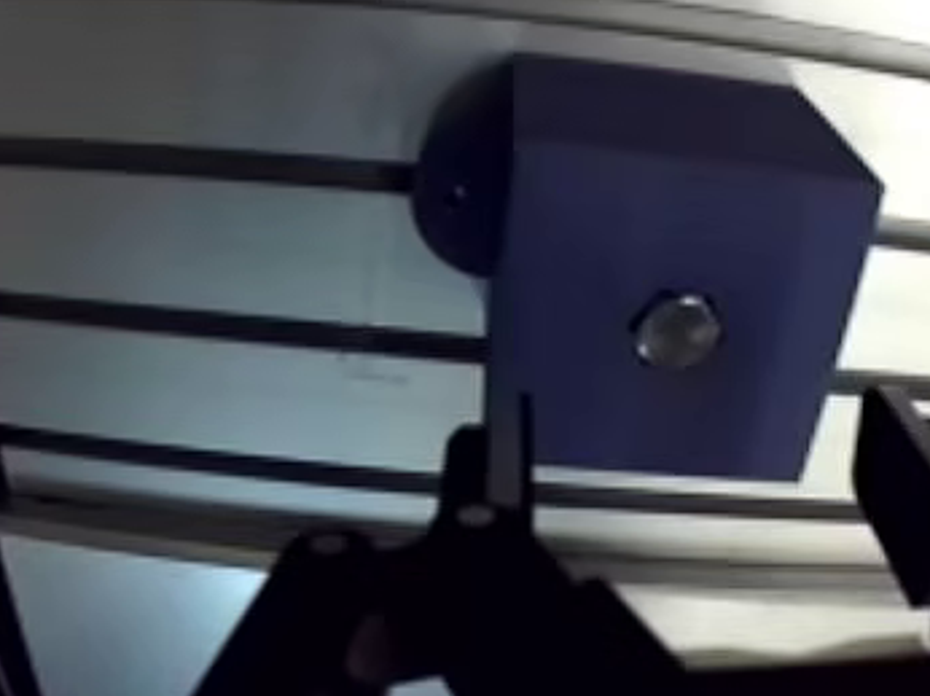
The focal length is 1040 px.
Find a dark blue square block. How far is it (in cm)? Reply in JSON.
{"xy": [697, 189], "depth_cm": 19.7}
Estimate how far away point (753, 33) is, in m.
0.257
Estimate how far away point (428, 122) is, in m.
0.263
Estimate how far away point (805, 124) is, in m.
0.226
